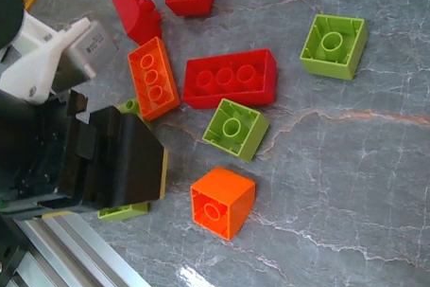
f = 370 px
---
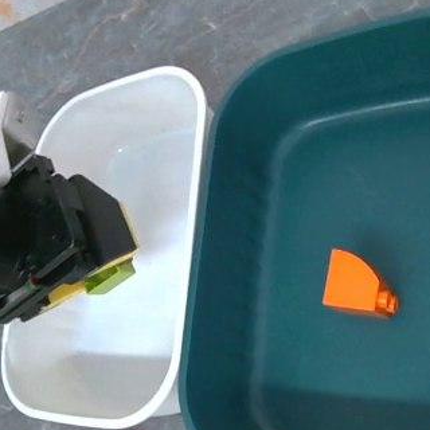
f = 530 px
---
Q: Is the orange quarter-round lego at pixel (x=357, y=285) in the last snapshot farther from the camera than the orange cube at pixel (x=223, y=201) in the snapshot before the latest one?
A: yes
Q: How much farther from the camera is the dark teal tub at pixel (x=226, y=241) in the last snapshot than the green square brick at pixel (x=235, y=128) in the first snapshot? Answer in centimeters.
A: 7.4 cm
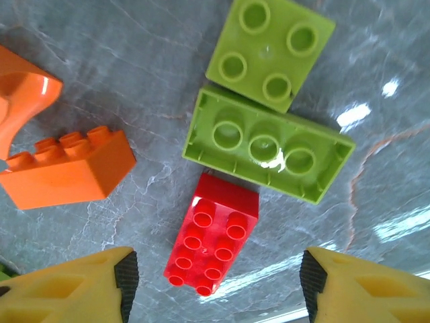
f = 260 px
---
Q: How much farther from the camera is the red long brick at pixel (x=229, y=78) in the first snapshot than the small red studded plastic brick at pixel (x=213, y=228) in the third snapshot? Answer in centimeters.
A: 13.7 cm
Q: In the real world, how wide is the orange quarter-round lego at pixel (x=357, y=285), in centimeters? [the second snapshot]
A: 3.4 cm
